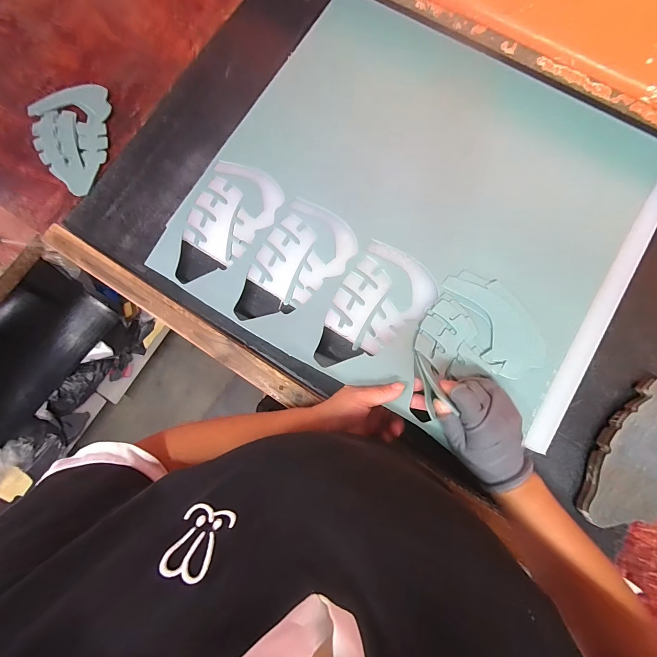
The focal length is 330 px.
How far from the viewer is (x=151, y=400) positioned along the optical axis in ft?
4.477

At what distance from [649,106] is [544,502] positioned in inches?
19.83

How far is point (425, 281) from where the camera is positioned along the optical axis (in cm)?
44.7

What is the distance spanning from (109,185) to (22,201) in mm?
141

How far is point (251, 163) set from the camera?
53.0 cm

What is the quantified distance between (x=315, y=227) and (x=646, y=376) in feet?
1.591

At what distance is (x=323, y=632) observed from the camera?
16.1 cm

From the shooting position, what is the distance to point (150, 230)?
502mm

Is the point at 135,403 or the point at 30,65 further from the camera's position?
the point at 135,403

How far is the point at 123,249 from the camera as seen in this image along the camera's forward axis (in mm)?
495

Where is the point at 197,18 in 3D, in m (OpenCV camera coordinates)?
(-0.229, -0.542, 0.575)

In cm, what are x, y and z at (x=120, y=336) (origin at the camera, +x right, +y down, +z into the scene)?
(-76.6, 3.0, 120.8)

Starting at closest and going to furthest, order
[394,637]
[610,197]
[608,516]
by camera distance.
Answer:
[394,637]
[608,516]
[610,197]

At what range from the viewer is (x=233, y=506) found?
7.87 inches

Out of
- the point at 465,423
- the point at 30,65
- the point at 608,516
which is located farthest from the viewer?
the point at 30,65

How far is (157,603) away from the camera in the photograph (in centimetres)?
15.1

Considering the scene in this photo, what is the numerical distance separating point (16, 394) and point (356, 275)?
4.137 feet

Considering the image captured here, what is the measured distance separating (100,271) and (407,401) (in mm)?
472

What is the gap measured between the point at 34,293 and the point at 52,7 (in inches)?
31.36

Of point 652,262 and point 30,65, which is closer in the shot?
point 652,262

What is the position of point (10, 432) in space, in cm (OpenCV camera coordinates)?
(-104.4, 34.1, 108.1)

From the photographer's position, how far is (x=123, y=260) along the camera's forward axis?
487 mm

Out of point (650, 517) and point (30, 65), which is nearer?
point (650, 517)
